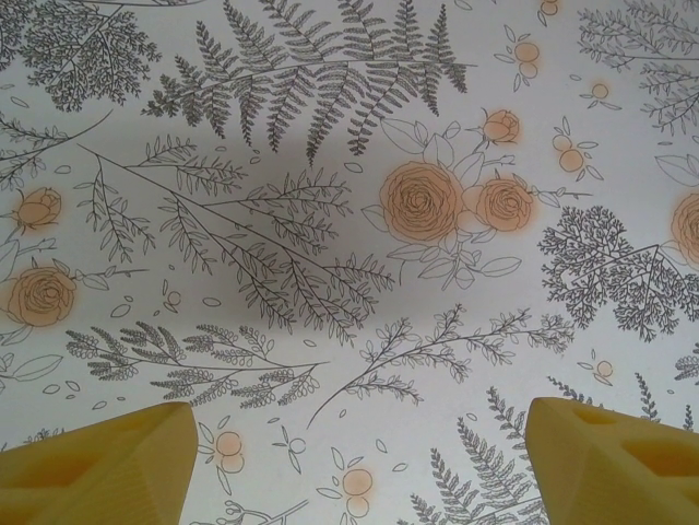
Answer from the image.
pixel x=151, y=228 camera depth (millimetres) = 193
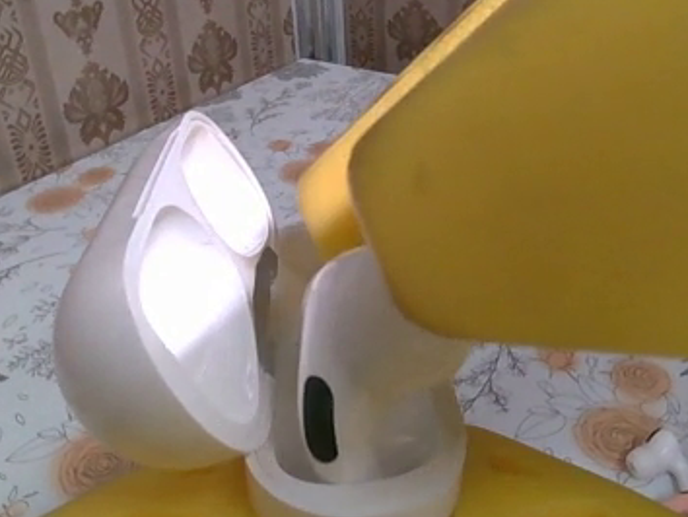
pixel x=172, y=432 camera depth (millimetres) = 61
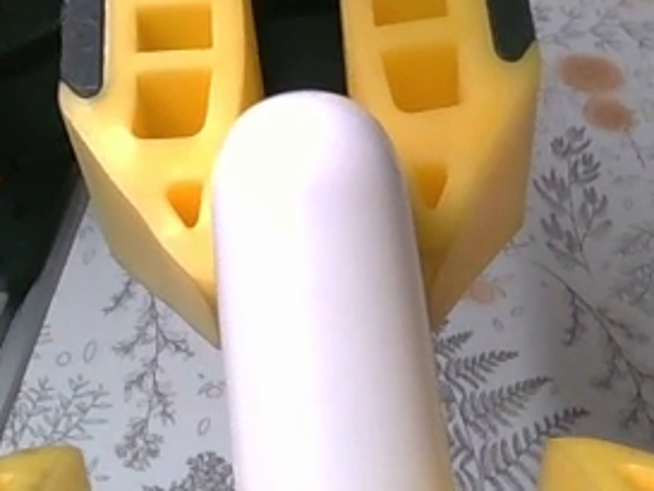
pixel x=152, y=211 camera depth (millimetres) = 118
